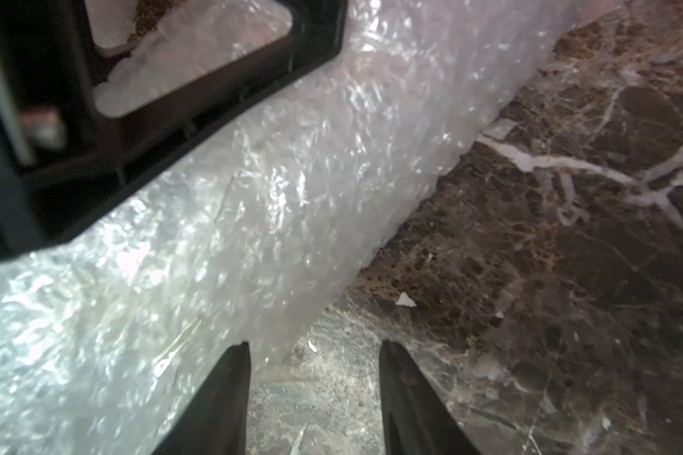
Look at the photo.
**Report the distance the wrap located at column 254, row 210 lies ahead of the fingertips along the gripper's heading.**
0.7 centimetres

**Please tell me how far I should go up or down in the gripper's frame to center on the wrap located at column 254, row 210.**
Up 4.5 centimetres

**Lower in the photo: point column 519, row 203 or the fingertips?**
The fingertips

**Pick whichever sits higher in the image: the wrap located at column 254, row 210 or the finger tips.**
The wrap located at column 254, row 210

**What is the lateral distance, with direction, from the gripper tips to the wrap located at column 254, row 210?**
Left 1.5 centimetres

